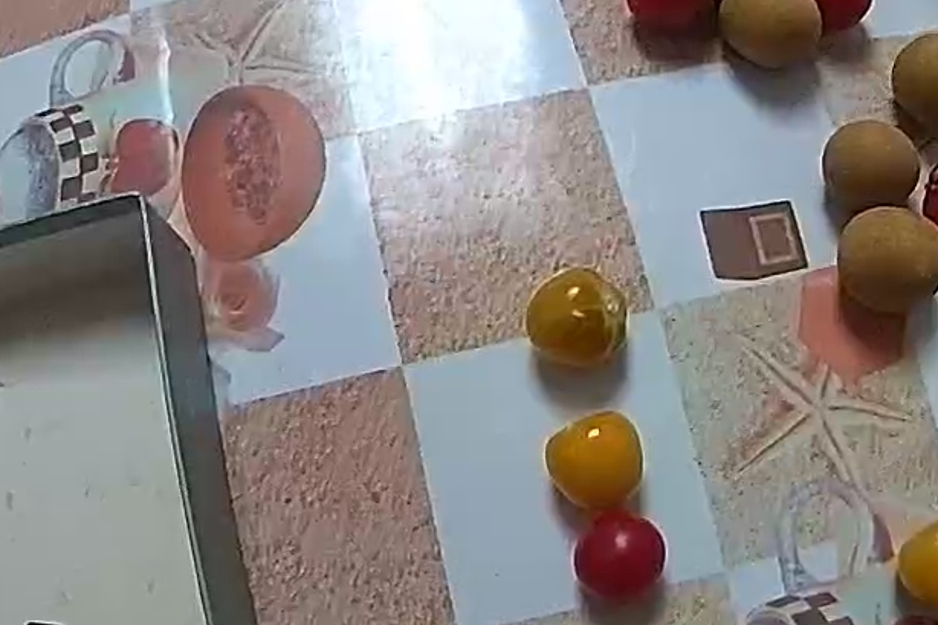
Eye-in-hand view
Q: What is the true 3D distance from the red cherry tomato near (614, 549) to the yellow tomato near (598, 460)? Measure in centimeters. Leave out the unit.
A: 1.9
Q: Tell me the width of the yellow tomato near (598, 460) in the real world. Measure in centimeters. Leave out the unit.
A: 2.1
